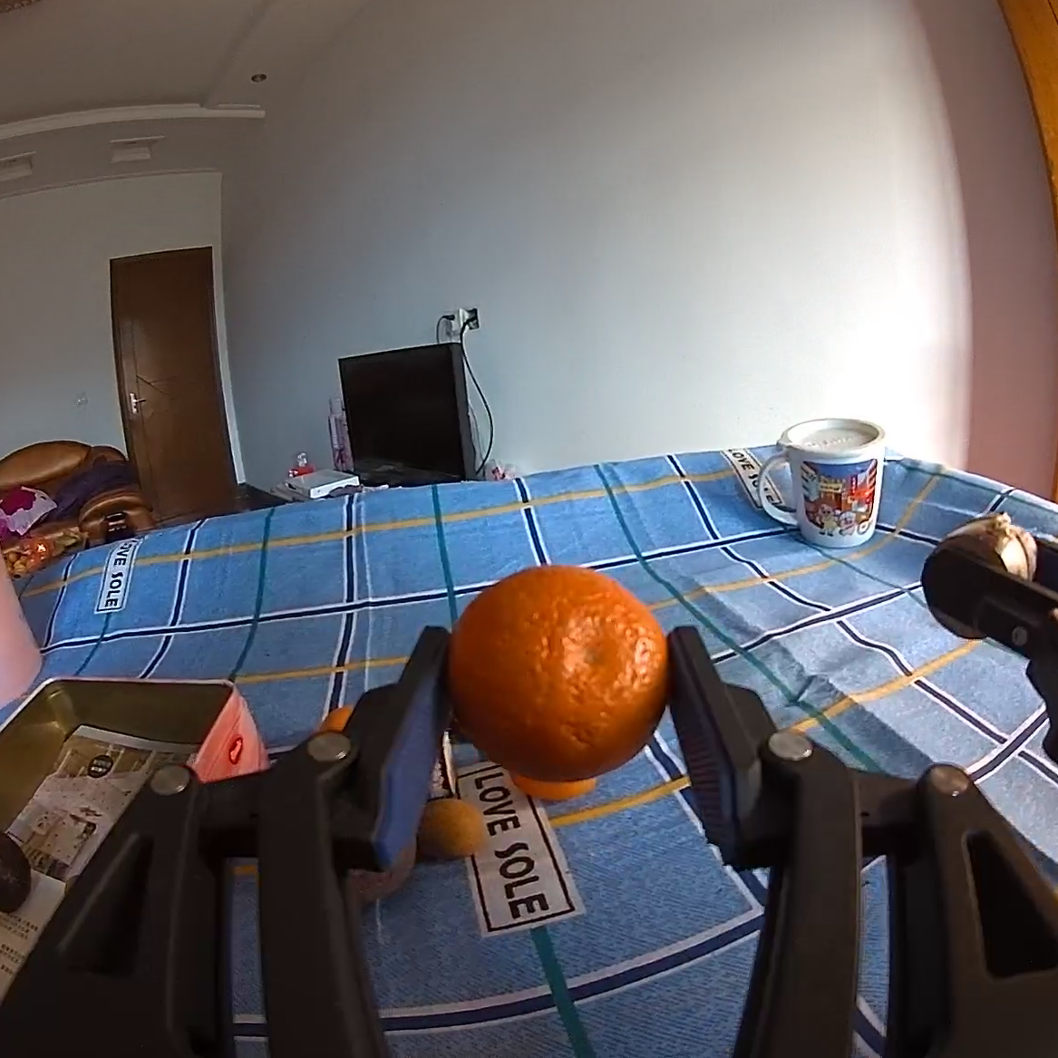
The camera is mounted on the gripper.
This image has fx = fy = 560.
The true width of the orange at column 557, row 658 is 1.7 inches.
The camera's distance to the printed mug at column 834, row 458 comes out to 16.4 inches.
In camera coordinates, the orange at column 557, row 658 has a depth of 3.9 inches.
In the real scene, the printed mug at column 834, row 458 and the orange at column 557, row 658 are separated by 15.6 inches, point to point.
